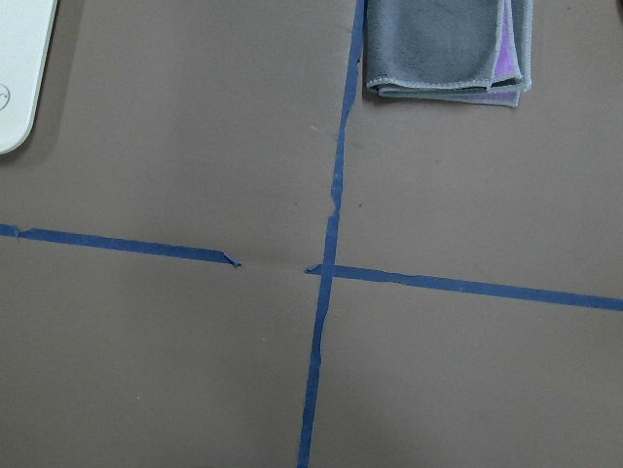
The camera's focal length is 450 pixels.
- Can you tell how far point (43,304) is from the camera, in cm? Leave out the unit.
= 38.5
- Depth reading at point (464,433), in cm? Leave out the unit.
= 37.4
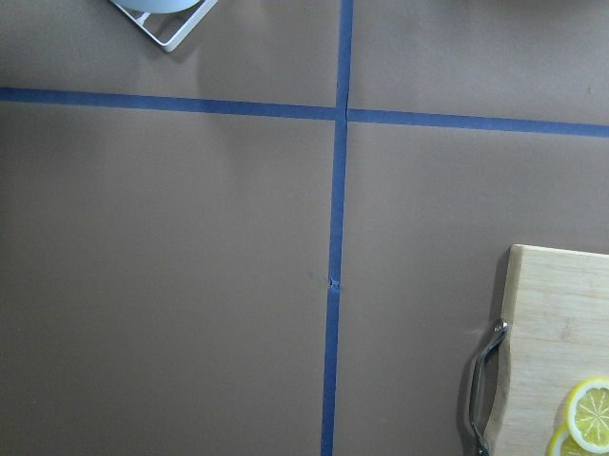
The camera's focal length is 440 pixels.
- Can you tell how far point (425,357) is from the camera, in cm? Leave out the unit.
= 36.2
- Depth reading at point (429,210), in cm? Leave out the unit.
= 35.7
